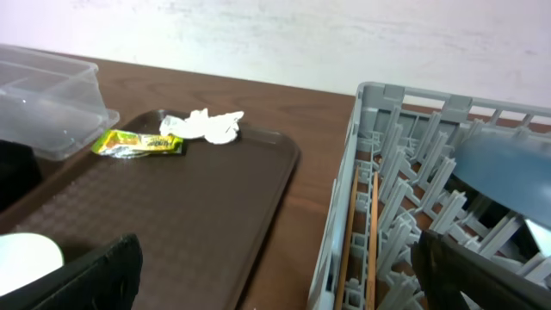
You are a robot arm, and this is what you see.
Guess how far pixel (182,273) is from the lens. About 28.8 cm.
camera to pixel (293,115) distance pls About 53.9 cm.
How far into the scene is pixel (387,182), counting from the camera? About 35.7 cm.
What is the depth value of pixel (383,133)? About 46.7 cm.
What is the direct line distance between pixel (293,115) and pixel (455,98)? About 26.5 cm.
Please report the distance between the lens and pixel (23,221). About 33.1 cm.
does pixel (232,268) sit closer to the lens than pixel (455,98) does
Reply YES or NO. YES.
